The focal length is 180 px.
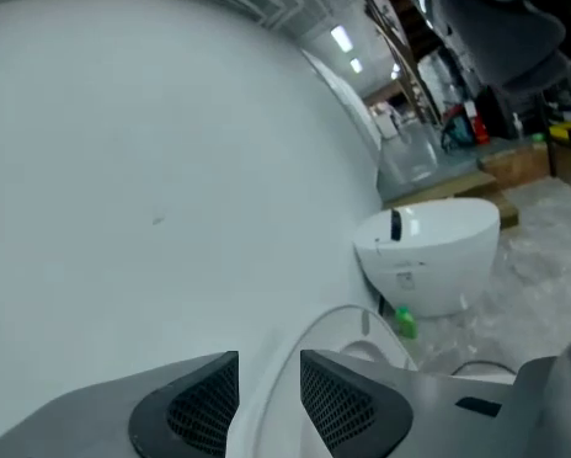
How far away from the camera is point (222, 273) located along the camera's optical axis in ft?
1.219

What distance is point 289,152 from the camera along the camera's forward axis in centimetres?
78.7

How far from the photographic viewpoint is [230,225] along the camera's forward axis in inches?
17.17

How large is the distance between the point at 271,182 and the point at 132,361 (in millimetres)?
591

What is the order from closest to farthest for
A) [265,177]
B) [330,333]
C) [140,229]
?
[330,333] → [140,229] → [265,177]

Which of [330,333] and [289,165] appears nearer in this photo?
[330,333]

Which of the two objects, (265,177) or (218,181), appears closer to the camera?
(218,181)

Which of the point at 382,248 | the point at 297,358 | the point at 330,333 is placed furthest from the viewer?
the point at 382,248

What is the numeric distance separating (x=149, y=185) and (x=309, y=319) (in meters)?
0.386

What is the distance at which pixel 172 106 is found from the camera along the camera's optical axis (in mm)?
435

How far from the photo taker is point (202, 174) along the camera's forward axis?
1.412ft

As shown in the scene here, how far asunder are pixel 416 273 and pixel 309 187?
0.585 meters

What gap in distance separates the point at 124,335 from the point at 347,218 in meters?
0.990

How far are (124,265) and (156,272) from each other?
5.7cm

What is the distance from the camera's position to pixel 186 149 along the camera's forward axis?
420 mm

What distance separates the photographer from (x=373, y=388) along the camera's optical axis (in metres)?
0.055

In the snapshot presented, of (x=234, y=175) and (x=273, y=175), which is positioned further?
(x=273, y=175)

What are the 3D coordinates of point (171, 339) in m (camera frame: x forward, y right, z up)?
(0.245, -0.194, -0.184)

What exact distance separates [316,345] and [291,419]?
8.7 cm

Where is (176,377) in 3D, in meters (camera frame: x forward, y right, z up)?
(0.057, -0.048, -0.065)

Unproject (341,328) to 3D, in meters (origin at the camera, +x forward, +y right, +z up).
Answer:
(0.229, 0.080, -0.134)

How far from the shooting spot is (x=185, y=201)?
1.213 ft

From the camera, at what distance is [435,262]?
0.635 meters
